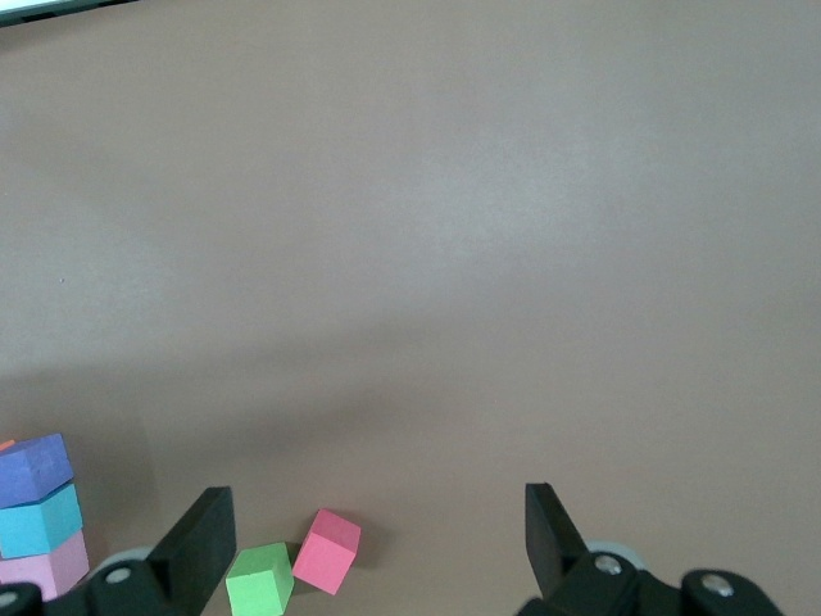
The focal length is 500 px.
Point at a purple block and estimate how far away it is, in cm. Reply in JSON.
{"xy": [35, 467], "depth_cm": 58.7}
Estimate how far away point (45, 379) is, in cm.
62.7
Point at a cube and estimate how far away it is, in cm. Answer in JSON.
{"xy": [326, 557], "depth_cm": 58.4}
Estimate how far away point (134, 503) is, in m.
0.642
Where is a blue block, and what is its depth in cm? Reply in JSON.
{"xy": [35, 529], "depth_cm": 58.4}
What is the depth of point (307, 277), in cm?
60.9
